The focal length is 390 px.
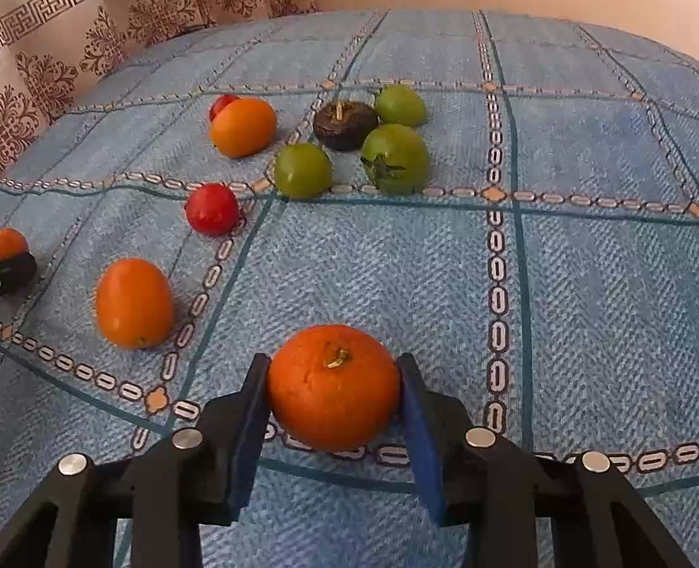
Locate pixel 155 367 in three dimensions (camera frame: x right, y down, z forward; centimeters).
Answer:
(-8.1, 3.6, 14.7)

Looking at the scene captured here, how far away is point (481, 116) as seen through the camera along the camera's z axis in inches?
8.90

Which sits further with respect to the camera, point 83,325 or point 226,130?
point 226,130

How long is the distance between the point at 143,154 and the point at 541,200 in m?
0.264

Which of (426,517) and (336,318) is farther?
(336,318)

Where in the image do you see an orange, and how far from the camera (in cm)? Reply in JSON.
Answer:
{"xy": [333, 386], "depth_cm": 9.5}

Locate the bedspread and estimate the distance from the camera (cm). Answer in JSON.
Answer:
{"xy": [622, 295], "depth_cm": 13.5}

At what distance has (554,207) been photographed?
17.1 cm

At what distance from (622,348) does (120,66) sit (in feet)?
2.068

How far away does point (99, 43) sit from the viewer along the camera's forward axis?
401 millimetres

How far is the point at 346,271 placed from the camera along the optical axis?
166 millimetres

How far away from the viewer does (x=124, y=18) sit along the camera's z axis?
0.467 m

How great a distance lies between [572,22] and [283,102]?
0.403 metres

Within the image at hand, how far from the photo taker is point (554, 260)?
0.153 metres

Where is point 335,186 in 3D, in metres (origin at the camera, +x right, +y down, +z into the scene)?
(-0.007, -0.051, 0.202)

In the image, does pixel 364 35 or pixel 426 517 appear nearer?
pixel 426 517

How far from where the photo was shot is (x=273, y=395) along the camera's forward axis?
0.333 feet

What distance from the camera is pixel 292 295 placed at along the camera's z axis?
16.1 cm

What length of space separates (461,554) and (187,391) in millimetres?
113
